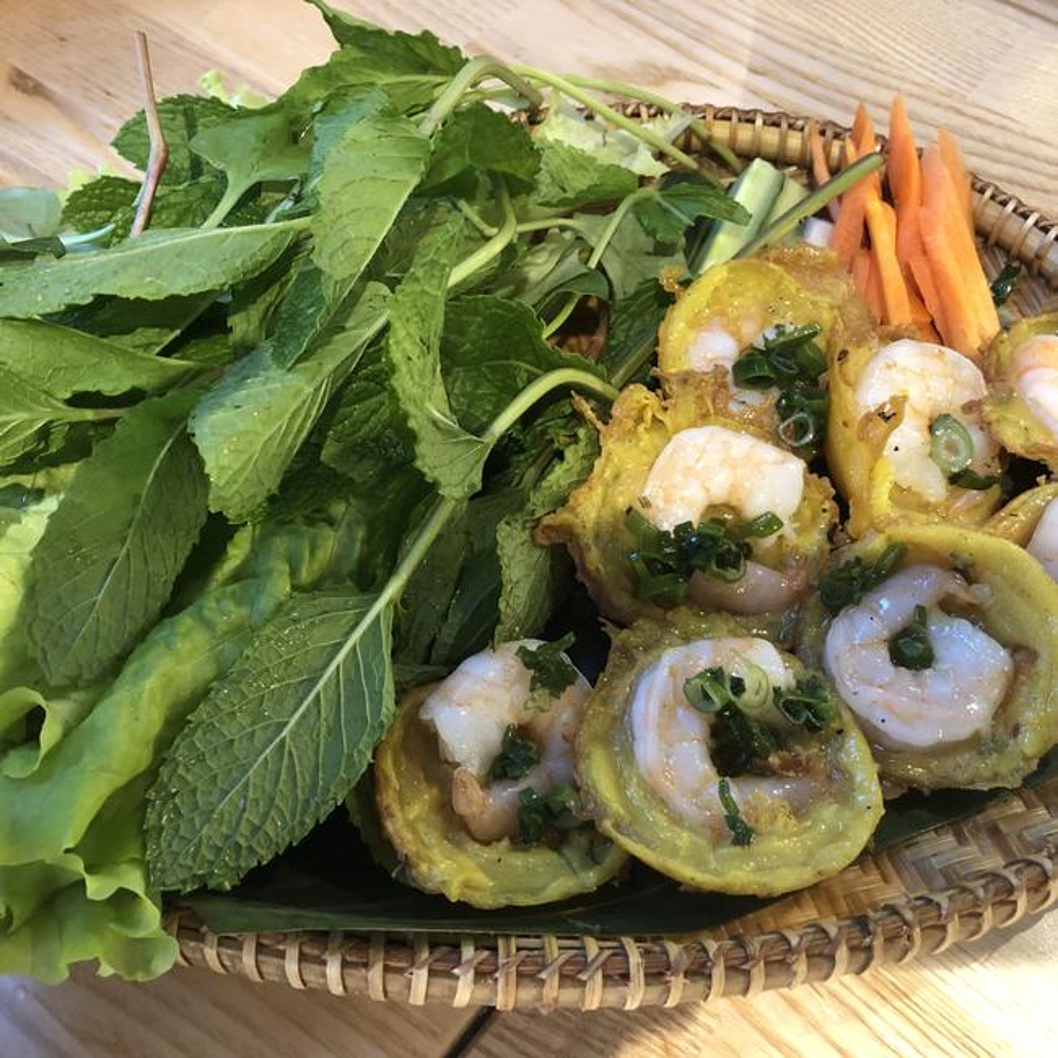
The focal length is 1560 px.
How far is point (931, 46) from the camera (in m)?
0.46
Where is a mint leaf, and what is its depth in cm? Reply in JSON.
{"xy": [114, 544], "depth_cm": 27.9}
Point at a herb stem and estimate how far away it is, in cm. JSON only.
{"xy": [155, 142], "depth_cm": 31.0}
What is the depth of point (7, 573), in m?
0.28
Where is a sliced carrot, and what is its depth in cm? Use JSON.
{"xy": [957, 251], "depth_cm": 35.2}
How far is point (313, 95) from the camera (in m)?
0.31
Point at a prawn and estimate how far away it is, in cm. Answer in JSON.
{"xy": [484, 731], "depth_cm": 28.6}
